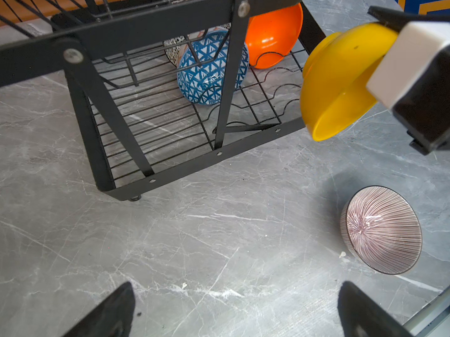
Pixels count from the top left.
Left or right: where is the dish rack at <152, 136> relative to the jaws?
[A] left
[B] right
A
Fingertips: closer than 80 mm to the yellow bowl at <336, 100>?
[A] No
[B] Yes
A
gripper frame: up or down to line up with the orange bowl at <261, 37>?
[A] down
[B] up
B
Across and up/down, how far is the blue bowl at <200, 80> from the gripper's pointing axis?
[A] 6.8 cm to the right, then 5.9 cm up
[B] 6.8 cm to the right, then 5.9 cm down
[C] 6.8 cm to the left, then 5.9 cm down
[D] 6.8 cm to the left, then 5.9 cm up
D
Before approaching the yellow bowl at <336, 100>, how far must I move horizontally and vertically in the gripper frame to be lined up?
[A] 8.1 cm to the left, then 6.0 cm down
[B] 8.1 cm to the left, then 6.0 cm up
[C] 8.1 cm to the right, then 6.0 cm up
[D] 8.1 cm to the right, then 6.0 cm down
C
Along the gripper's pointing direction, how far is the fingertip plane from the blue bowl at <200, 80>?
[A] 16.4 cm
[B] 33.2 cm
B
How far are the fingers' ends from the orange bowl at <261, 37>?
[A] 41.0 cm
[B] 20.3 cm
A
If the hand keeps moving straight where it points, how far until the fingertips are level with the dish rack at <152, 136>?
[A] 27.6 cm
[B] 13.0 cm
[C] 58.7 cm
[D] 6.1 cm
A
